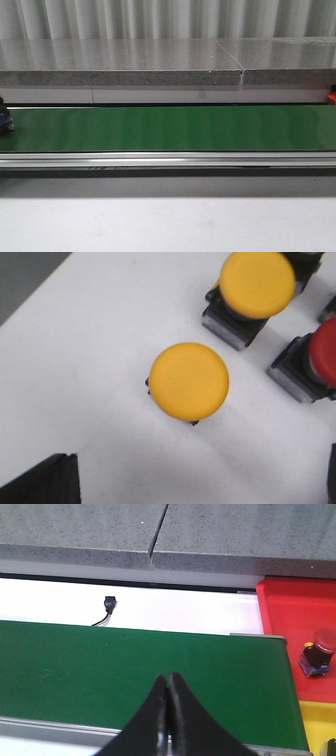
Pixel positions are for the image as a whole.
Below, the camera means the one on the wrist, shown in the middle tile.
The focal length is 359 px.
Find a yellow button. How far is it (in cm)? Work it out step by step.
Position in the image: (189, 380)
Opposite edges: (161, 353), (217, 409)
Size in the image = sqrt((217 - 161)**2 + (409 - 353)**2) = 79 px
Actual size ~ 3.8 cm
Distance from the camera = focal length * actual size / size in the image = 359 * 3.8 / 79 = 17.3 cm
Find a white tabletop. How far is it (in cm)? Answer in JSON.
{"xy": [79, 365], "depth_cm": 24.3}
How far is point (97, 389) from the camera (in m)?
0.24
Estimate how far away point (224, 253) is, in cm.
26.3
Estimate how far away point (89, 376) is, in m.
0.24
